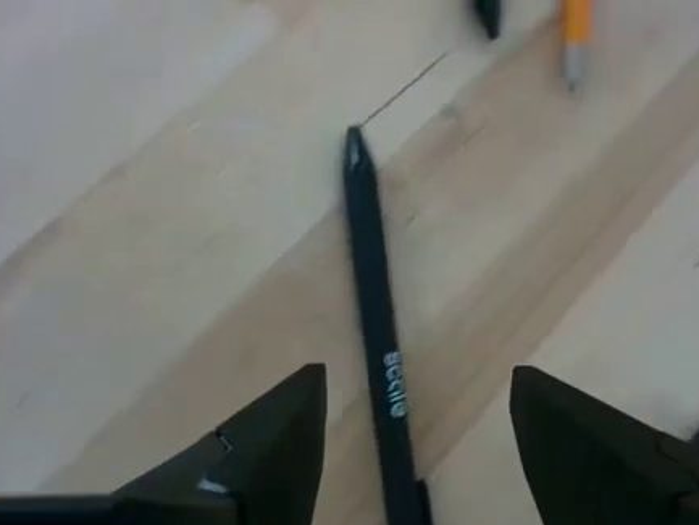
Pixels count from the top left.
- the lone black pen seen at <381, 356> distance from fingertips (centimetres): 3.3
